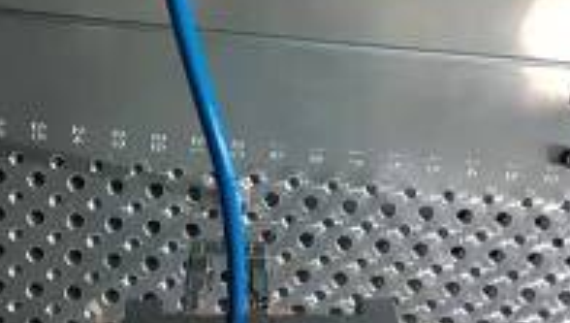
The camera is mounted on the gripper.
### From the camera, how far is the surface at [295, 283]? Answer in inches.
18.0 in

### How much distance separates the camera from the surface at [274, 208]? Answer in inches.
17.7 in

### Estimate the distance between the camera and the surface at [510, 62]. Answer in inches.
17.4 in

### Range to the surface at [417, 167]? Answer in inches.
17.7 in

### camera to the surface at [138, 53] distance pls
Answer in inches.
16.9 in

